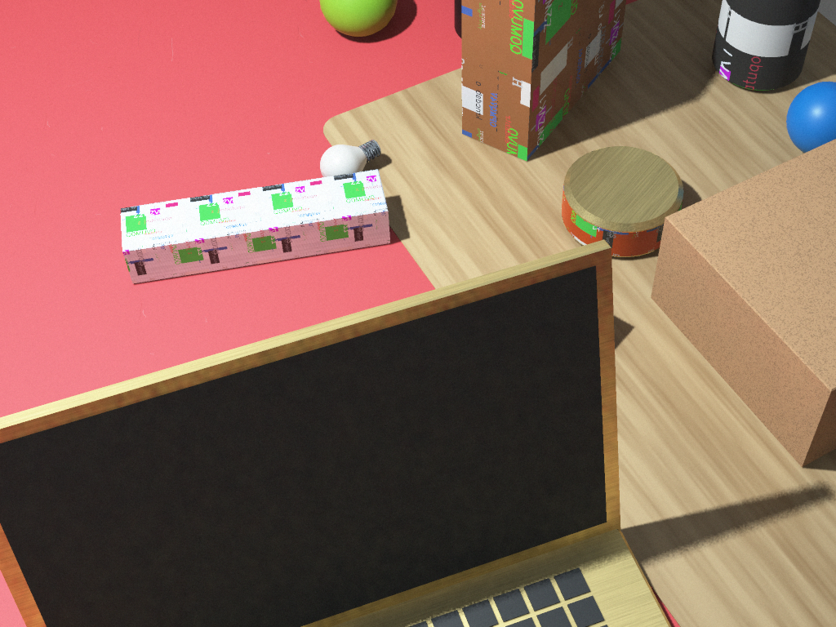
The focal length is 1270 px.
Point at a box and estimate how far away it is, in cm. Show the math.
Pixel: (254, 226)
Opposite edges: (122, 246), (386, 205)
Size in the image = sqrt((386 - 122)^2 + (246 - 205)^2) = 267 px
Actual size ≈ 18.5 cm
Depth = focal length * actual size / size in the image = 1270 * 18.5 / 267 = 88.0 cm
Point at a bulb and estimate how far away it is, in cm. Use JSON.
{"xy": [348, 158], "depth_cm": 93.5}
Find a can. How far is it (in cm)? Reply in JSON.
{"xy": [620, 199], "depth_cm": 89.3}
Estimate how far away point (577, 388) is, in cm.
68.2
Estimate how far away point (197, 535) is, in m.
0.651
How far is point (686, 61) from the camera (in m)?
1.036
